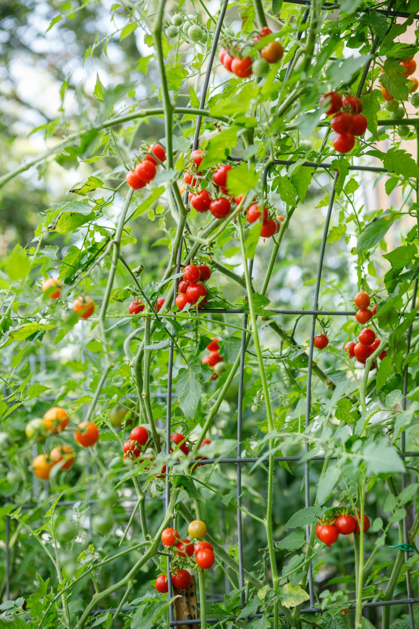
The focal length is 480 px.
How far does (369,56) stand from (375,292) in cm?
55

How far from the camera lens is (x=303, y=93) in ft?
2.51

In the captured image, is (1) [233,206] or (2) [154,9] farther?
(2) [154,9]

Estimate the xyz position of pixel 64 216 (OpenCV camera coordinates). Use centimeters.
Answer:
(-29, -20, 97)

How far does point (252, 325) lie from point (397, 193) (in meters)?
2.67

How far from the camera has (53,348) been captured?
1.84 meters

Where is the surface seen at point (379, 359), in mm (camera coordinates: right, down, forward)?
(432, 114, 1228)

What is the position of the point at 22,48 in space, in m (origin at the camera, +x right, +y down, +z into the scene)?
(-1.67, -2.38, 4.30)

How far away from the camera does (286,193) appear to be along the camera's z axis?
94 cm

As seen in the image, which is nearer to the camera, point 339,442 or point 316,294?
point 339,442

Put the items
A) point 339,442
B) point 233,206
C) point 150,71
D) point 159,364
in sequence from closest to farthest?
point 339,442 < point 233,206 < point 159,364 < point 150,71

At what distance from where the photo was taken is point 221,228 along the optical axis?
0.78 metres

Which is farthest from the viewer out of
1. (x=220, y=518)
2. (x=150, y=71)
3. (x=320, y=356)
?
(x=150, y=71)

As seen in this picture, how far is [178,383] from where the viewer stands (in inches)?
35.6

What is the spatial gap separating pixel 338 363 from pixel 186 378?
639 millimetres

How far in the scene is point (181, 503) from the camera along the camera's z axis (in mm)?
929

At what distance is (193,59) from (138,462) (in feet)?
2.77

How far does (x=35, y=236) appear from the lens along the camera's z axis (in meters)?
0.99

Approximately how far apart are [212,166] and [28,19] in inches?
166

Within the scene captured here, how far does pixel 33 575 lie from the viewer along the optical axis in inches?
65.6

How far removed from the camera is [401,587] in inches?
41.0

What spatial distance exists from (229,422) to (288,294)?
6.25 ft

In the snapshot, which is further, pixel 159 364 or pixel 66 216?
pixel 159 364
